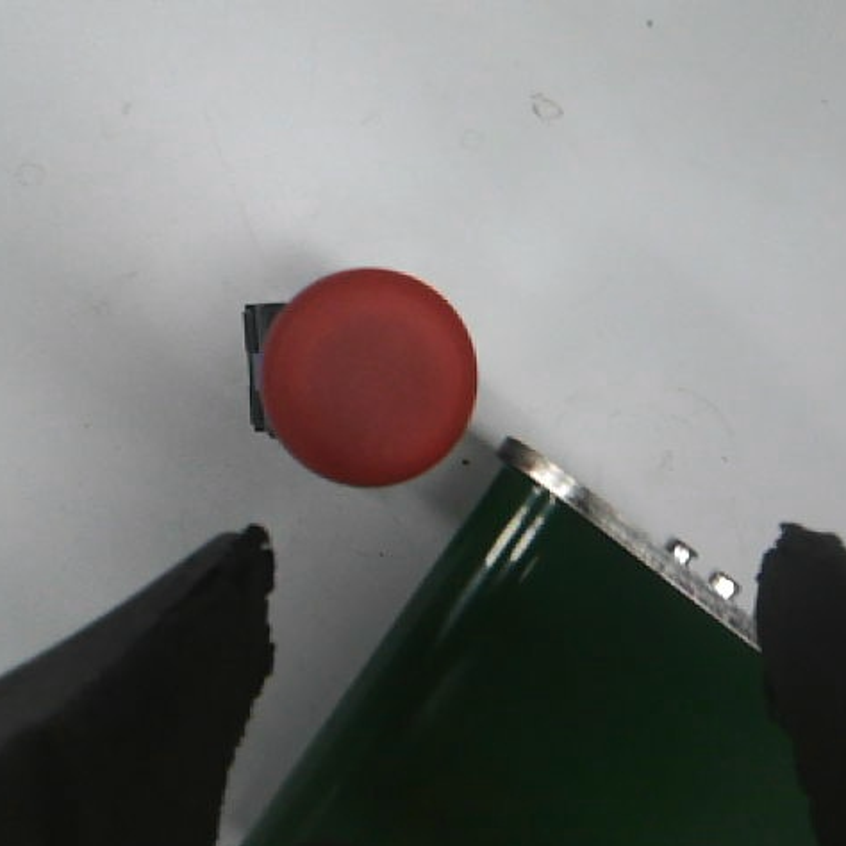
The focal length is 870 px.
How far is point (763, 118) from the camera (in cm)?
26.5
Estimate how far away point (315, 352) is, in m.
0.152
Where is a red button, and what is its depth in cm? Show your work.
Location: (370, 375)
Edge pixels: (356, 268), (370, 487)
Span in the image = √((370 − 356)² + (487 − 268)²) = 219 px
True span ≈ 3.9 cm
Depth = focal length × true span ÷ span in the image = 870 × 3.9 ÷ 219 = 15.5 cm
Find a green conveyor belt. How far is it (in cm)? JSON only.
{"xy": [539, 714], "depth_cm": 17.4}
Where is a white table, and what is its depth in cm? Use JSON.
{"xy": [700, 215], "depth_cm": 25.9}
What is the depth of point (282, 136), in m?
0.219
